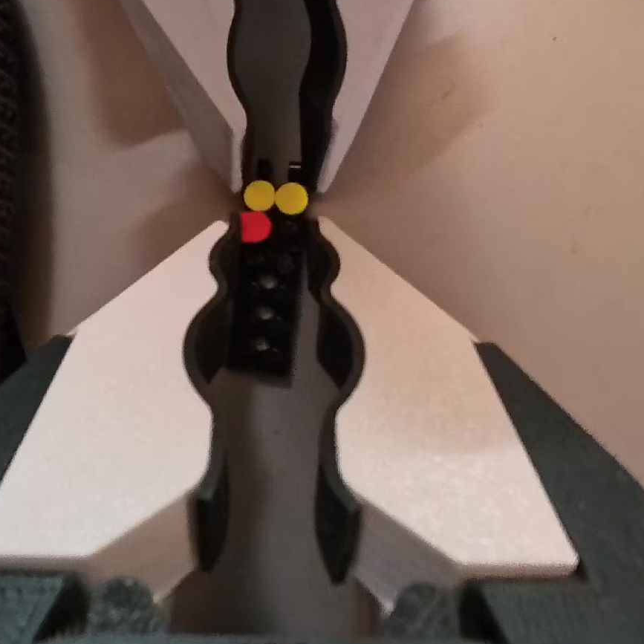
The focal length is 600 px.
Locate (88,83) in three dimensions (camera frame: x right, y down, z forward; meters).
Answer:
(-0.067, -0.069, 0.161)

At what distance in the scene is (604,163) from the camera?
0.493ft

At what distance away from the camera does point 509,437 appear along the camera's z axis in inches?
3.19

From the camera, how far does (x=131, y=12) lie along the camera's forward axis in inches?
4.24

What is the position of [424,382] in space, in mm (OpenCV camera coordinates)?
(14, 8, 88)

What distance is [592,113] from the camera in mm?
150

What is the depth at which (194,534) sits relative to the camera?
7.2 centimetres

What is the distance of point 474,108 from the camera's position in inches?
6.01

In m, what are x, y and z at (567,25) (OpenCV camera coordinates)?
(0.061, -0.076, 0.151)

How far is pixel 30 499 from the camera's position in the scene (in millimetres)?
69

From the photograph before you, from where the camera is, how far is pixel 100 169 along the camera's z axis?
0.527 ft

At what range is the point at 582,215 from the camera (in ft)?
0.494
